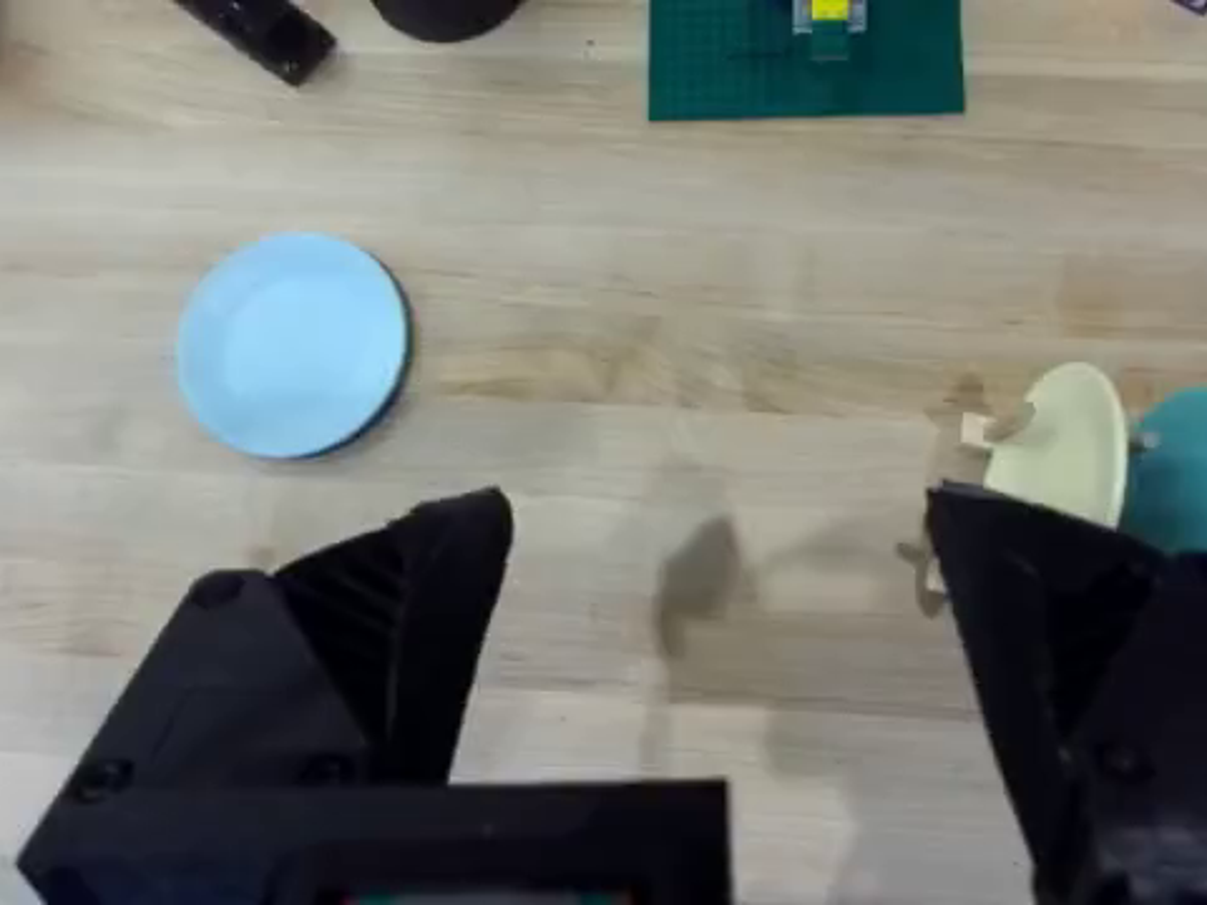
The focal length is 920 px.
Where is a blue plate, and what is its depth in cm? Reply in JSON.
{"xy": [295, 325], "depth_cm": 45.9}
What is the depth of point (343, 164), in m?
0.477
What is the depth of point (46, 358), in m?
0.467
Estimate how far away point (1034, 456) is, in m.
0.380
